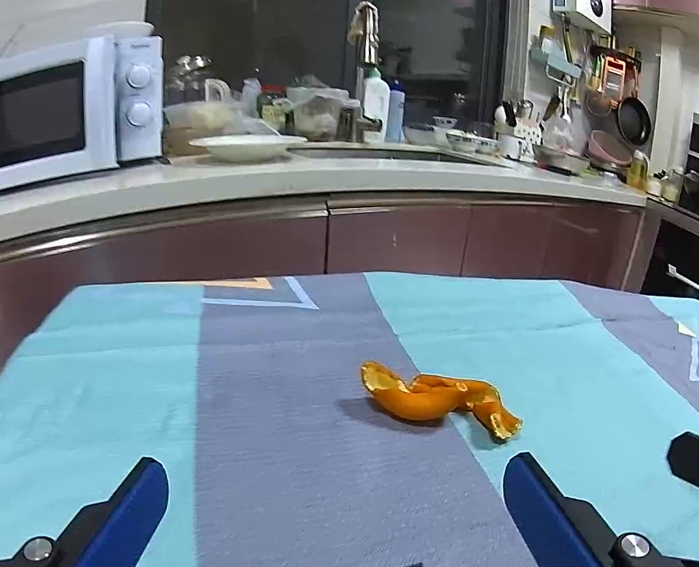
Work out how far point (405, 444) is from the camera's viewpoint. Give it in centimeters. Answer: 24.8 cm, roughly.
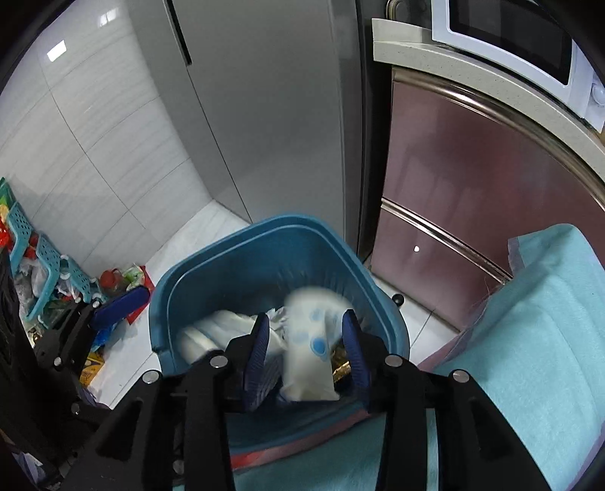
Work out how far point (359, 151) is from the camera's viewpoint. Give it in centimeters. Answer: 47.6 cm, roughly.
